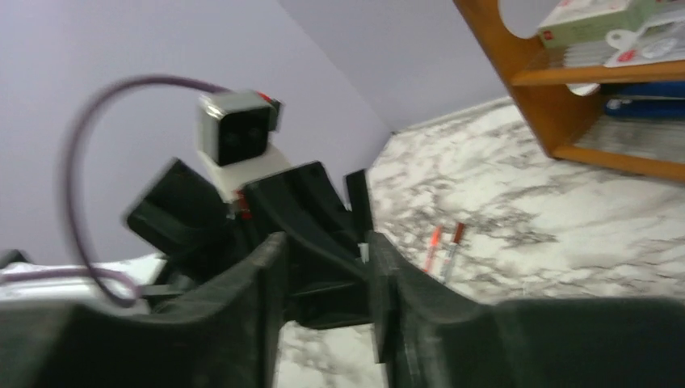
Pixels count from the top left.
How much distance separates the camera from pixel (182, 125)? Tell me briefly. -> I'd say 75.1 centimetres.
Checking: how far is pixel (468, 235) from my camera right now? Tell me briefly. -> 55.0 centimetres, roughly.
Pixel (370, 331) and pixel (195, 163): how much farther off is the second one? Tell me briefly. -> 20.5 centimetres, approximately.
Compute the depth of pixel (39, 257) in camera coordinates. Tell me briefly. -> Estimated at 60.9 centimetres.
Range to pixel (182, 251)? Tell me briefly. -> Roughly 26.8 centimetres.
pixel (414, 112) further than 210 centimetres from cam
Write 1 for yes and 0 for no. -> 0
